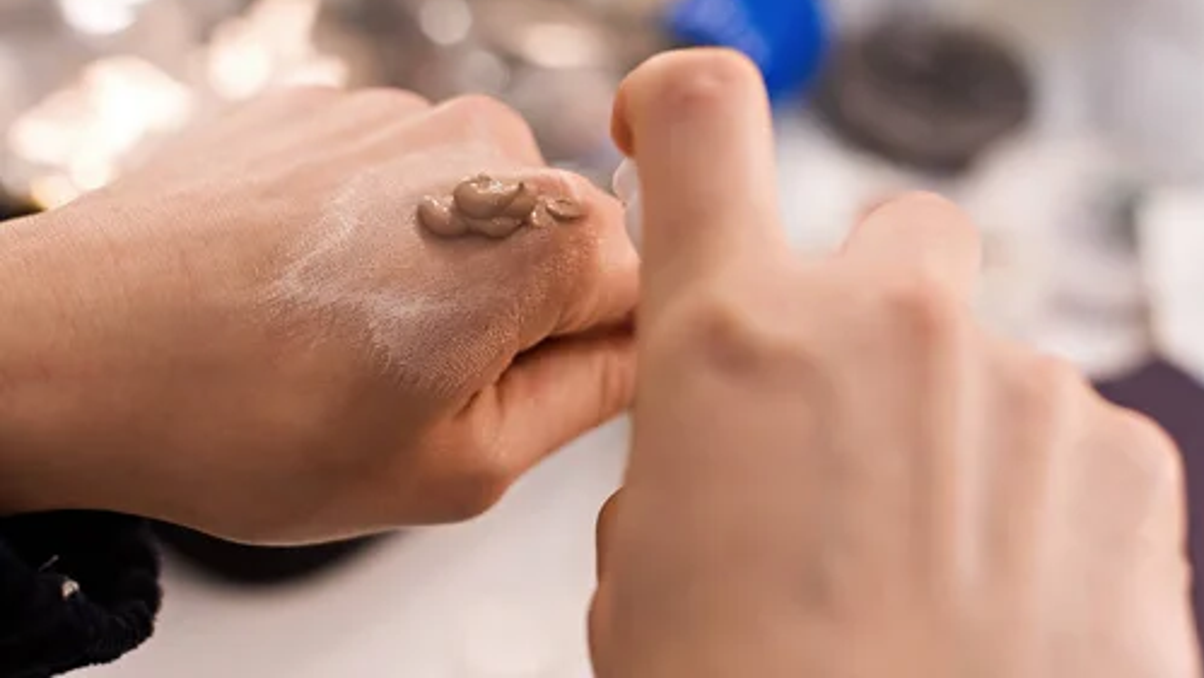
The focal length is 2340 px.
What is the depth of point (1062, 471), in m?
0.38
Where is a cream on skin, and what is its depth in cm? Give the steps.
Position in the image: (493, 208)
Endpoints: (418, 213), (582, 206)
Apparent span = √((582 − 418)² + (213 − 206)²) = 164 px
Actual span ≈ 3.0 cm
Distance from the camera = focal length × actual span / apparent span = 2340 × 3.0 / 164 = 42.8 cm
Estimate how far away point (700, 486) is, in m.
0.36
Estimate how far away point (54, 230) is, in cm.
44.2
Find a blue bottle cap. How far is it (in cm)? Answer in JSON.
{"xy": [758, 18], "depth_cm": 68.5}
